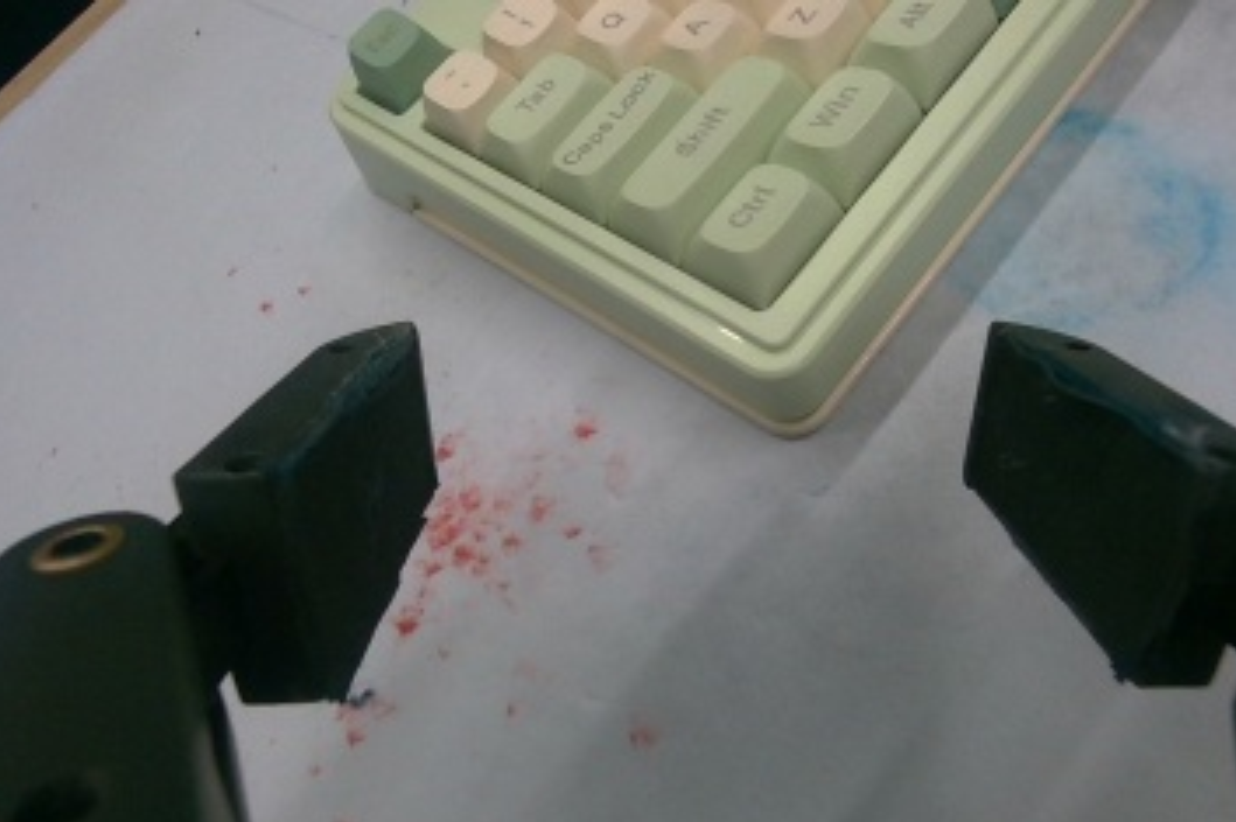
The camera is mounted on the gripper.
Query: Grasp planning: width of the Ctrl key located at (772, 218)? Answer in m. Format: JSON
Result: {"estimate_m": 0.022}
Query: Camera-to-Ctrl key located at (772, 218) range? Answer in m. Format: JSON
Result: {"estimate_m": 0.121}
